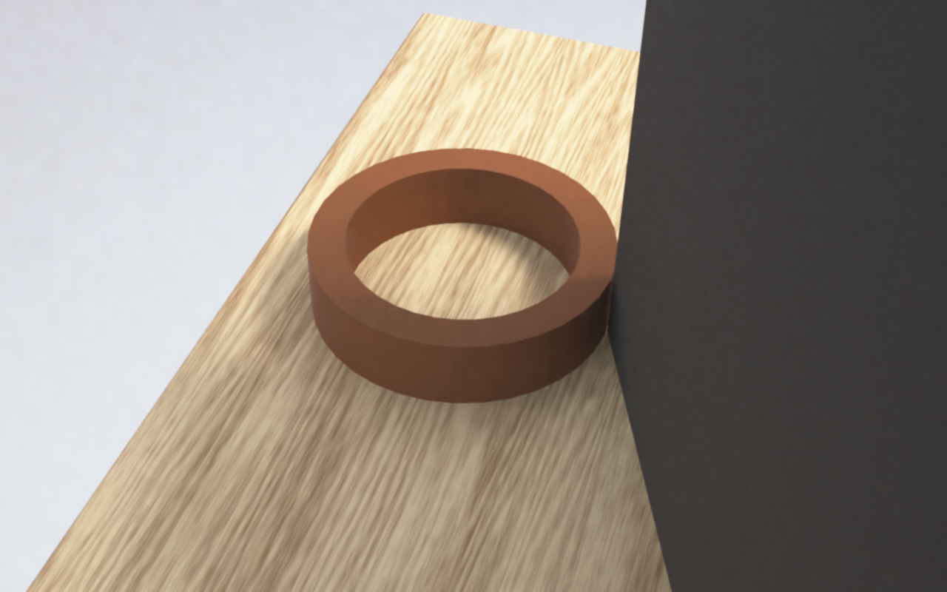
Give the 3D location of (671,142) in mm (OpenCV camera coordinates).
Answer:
(49, -38, 336)

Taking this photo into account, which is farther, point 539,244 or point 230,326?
point 539,244

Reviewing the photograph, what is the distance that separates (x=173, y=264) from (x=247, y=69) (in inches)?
17.98

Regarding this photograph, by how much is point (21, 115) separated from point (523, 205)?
1.632 meters

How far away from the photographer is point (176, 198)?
179.6cm

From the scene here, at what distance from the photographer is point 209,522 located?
1.231ft

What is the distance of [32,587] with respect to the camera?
0.358 m

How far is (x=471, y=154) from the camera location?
46.6 cm

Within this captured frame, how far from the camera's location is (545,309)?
40.8cm

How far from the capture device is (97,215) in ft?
5.793

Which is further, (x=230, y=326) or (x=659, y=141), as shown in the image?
(x=230, y=326)

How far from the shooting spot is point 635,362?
393mm

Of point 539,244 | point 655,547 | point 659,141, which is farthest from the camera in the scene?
point 539,244

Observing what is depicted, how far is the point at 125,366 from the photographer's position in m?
1.560

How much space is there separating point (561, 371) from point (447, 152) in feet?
0.314

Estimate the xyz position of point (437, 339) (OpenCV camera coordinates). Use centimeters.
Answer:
(-1.1, 1.3, 39.7)

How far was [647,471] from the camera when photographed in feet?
1.259

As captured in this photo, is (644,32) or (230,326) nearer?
(644,32)

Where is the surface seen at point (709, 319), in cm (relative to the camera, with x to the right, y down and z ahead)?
(5.4, 0.5, 30.7)

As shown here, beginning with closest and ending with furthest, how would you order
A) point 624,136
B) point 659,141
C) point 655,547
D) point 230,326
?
point 659,141 < point 655,547 < point 230,326 < point 624,136

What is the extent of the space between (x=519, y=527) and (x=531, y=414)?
0.144ft

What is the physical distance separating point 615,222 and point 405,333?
0.113 metres

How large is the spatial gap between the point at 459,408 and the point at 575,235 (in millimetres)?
73
